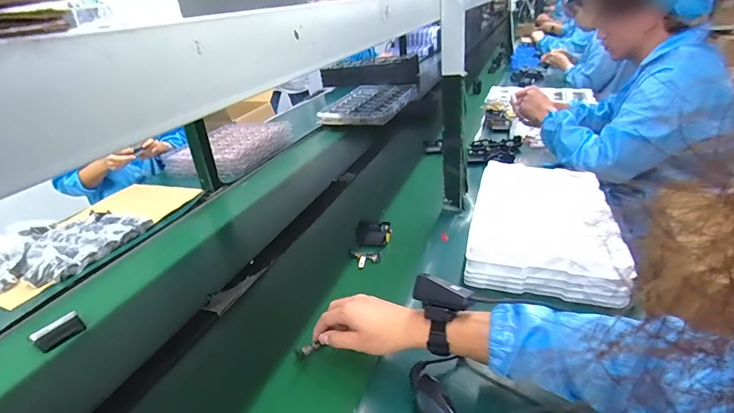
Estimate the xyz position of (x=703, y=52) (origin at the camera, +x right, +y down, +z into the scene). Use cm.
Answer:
(76.0, -34.7, 93.1)

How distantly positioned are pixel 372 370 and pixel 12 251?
2.674ft

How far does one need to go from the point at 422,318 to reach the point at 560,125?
2.613ft

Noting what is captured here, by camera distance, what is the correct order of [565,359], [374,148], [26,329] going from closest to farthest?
[565,359]
[26,329]
[374,148]

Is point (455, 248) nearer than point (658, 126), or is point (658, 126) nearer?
point (455, 248)

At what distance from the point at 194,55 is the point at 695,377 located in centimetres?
47.1

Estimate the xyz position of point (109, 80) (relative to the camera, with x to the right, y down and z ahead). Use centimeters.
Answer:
(-11.1, -5.5, 17.7)

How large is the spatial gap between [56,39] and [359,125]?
1467mm

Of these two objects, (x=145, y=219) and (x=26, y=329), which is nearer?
(x=26, y=329)

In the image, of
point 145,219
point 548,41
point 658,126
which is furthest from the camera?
point 548,41

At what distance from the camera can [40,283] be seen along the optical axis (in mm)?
810

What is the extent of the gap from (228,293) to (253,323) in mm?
100

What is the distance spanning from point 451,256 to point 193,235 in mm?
684

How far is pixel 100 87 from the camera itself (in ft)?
0.570

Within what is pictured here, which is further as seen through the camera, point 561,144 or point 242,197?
point 242,197

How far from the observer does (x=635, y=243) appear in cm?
109.0

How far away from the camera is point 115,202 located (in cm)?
112.3

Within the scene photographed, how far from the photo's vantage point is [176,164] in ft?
4.417

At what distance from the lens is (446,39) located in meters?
0.783

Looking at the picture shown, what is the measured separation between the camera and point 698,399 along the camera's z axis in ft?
1.184

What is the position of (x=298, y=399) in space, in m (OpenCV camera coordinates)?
(-0.092, 0.260, 0.549)

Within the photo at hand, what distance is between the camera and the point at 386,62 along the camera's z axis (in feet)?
8.173

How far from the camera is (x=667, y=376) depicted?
37.4 centimetres
